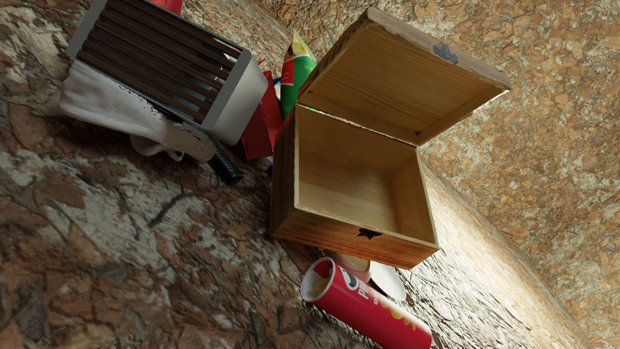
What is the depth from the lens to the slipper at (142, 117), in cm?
59.8
